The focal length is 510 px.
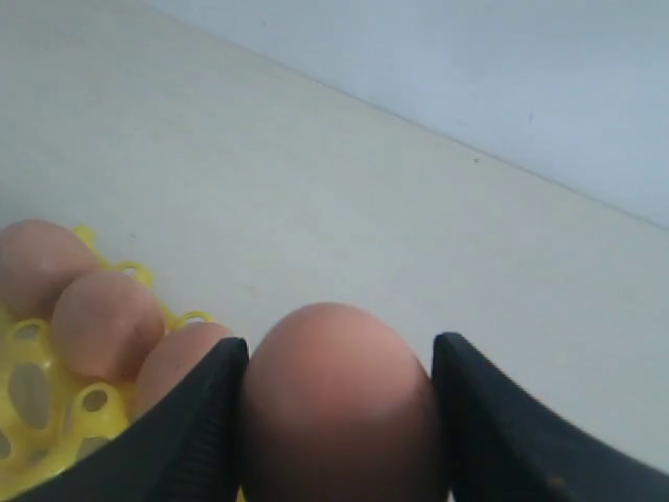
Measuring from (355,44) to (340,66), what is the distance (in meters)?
0.028

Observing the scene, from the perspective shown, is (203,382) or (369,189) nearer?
(203,382)

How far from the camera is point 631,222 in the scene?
35.3 centimetres

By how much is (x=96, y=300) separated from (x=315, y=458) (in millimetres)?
153

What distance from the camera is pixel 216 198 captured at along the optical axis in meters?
0.355

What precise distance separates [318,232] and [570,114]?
0.184 m

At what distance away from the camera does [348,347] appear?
0.105 metres

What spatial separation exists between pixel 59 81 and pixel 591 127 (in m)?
0.423

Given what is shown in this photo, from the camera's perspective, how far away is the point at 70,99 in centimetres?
42.9

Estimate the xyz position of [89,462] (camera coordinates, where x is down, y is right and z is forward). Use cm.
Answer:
(3.2, -3.3, 7.1)

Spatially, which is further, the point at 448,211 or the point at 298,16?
the point at 298,16

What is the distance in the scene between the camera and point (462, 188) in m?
0.371

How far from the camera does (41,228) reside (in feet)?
0.782

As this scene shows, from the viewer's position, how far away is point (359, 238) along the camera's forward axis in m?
0.333

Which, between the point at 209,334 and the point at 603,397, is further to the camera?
the point at 603,397

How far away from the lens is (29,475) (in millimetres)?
184

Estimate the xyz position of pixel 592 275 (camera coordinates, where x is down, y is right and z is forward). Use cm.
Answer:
(2.8, 15.9, 31.9)
